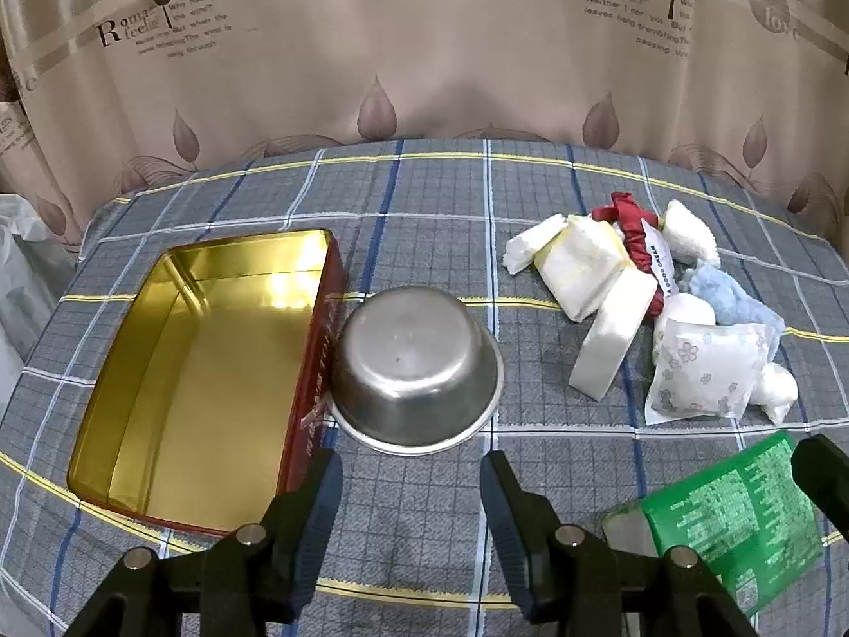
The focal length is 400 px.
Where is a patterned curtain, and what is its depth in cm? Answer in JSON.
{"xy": [416, 38], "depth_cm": 33.4}
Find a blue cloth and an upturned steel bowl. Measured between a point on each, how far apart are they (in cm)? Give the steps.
Blue cloth: pixel (731, 301), depth ≈ 25.2 cm
Upturned steel bowl: pixel (416, 365), depth ≈ 23.3 cm
Offset across the image ≈ 27.6 cm
Depth offset = 25.2 - 23.3 = 1.9 cm
Straight-line distance = √(offset across the image² + depth offset²) = √(27.6² + 1.9²) = 27.7 cm
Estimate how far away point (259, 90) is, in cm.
38.7
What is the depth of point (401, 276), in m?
0.331
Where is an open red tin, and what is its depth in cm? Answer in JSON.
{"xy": [203, 372], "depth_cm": 28.6}
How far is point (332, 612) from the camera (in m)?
0.187
